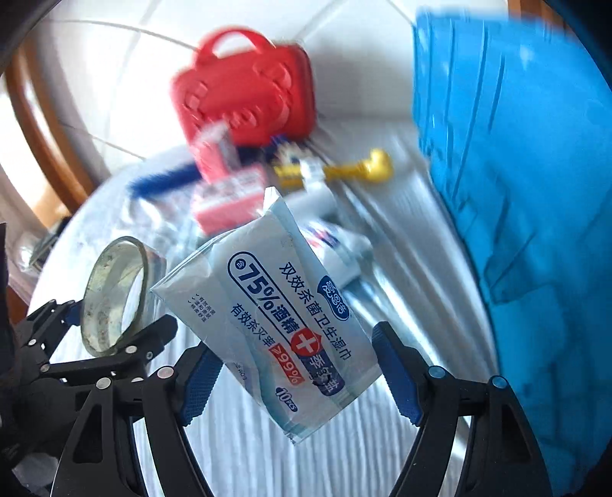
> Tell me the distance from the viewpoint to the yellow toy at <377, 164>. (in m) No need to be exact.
I'd estimate 0.34 m.
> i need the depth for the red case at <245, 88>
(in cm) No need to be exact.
About 35 cm from the camera.
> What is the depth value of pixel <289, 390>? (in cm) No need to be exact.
That's 10 cm.
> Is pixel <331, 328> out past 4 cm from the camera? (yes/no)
yes
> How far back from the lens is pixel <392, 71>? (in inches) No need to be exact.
About 18 in.
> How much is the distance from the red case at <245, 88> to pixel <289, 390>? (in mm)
Around 454 mm.
